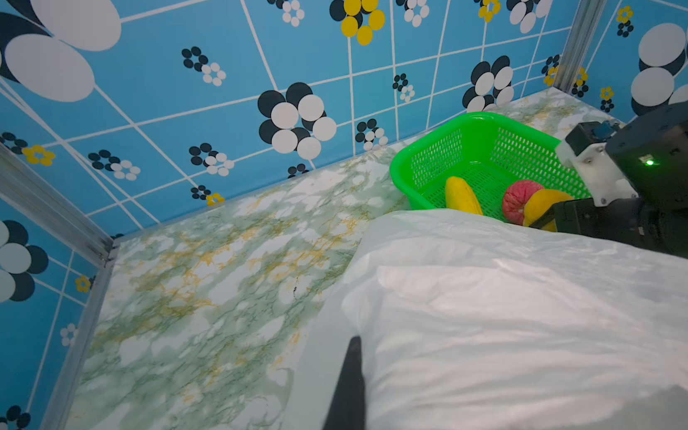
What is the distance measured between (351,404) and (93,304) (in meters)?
0.678

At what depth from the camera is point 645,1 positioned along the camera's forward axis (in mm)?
499

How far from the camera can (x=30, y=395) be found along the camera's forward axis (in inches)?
18.35

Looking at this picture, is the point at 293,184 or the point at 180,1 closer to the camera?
the point at 180,1

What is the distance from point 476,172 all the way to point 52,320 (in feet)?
2.614

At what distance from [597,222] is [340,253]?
13.80 inches

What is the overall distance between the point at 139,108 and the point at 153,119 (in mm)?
24

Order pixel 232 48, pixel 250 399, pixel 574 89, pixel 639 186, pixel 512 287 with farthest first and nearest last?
pixel 574 89, pixel 232 48, pixel 250 399, pixel 639 186, pixel 512 287

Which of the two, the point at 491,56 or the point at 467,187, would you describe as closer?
the point at 467,187

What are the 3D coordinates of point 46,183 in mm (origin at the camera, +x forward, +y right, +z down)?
(530, -524, -55)

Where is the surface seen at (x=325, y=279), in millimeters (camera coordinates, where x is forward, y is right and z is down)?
(469, -28, 96)

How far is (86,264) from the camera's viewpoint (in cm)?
60.8

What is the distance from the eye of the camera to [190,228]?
0.596 metres

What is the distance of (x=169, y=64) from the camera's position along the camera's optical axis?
463 millimetres

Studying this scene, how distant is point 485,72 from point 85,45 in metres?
0.771

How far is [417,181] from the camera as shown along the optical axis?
522 millimetres

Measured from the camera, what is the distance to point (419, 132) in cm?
69.9

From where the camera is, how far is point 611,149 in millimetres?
218

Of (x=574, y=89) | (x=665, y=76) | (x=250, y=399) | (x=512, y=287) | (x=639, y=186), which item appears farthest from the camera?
(x=574, y=89)

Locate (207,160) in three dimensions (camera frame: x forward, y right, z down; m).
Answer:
(0.589, -0.279, -0.108)

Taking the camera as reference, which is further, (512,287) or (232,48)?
(232,48)

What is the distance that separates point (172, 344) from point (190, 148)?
327 millimetres

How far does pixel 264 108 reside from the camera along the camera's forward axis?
0.554 meters
